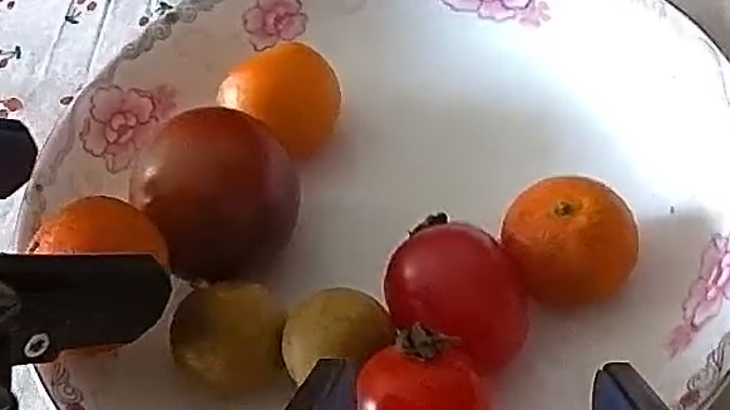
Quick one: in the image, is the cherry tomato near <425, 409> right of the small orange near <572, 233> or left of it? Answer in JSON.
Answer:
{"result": "left"}
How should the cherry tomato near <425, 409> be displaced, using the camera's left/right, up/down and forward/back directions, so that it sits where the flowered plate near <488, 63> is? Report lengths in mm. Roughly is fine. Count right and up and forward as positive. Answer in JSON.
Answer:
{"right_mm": 12, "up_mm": 75, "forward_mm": 95}
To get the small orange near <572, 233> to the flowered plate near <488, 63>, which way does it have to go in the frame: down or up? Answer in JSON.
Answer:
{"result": "up"}
